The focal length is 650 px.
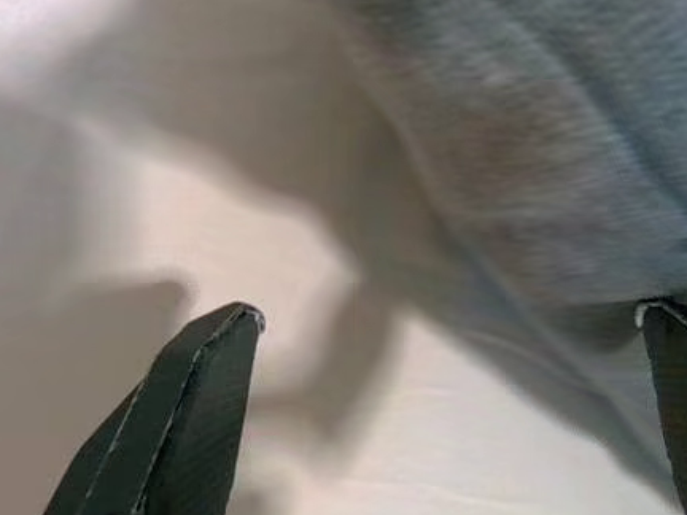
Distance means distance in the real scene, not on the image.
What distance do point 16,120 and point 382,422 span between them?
4.33 inches

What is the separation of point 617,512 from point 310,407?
0.357 feet

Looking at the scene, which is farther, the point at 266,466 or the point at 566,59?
the point at 266,466

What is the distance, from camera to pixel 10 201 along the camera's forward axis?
0.463 feet

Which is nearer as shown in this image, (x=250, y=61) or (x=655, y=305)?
(x=655, y=305)

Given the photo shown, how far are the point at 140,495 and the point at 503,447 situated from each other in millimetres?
134

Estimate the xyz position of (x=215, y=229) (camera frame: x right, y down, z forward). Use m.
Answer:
(-0.030, -0.007, 0.157)

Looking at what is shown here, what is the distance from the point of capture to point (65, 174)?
0.146 meters

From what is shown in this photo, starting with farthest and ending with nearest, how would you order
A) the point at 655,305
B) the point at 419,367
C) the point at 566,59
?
1. the point at 419,367
2. the point at 655,305
3. the point at 566,59

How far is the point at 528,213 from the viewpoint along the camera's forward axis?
91 millimetres

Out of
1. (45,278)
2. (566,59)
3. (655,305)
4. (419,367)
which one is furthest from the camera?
(419,367)

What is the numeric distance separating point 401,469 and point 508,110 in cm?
11.7

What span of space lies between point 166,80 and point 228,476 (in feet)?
0.329

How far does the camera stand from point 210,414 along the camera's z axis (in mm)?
88

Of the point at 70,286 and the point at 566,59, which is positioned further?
the point at 70,286

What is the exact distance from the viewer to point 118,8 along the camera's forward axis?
157mm

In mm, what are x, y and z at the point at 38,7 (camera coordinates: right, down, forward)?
(-67, -55, 150)

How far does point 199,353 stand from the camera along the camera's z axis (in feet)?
0.294

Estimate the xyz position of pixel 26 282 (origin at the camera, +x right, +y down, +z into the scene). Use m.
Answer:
(-0.065, 0.005, 0.139)

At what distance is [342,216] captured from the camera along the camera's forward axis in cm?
17.2

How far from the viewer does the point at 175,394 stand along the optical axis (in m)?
0.082

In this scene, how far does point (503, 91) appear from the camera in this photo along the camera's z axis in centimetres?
7.6

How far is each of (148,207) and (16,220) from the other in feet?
0.086
